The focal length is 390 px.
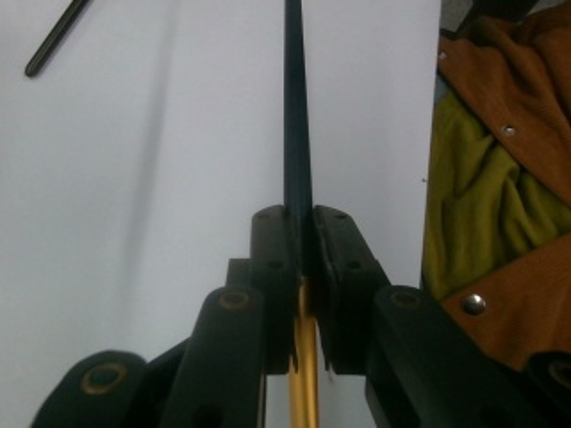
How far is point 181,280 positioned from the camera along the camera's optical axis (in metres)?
0.19

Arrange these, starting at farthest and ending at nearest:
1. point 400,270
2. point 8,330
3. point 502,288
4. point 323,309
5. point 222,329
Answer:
point 502,288 > point 400,270 > point 8,330 > point 323,309 > point 222,329

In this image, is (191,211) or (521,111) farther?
(521,111)

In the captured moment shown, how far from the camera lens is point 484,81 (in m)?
0.31

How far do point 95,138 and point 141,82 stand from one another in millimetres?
38

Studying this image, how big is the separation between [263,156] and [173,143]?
4.7cm

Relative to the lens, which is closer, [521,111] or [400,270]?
[400,270]

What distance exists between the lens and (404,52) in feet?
0.77

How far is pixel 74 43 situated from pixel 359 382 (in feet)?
0.74

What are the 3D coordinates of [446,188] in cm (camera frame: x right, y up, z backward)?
(12.0, 1.9, -29.6)

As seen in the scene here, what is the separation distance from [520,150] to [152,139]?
0.24 m

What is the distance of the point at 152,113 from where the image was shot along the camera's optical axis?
0.20 meters

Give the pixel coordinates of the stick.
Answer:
(295,107)

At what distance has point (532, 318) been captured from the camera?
25.5 centimetres

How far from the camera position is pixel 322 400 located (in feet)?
0.62

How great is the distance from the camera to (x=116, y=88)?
19.5cm

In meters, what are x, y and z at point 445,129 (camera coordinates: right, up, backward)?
(0.121, 0.064, -0.301)

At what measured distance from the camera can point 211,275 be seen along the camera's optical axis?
189 millimetres
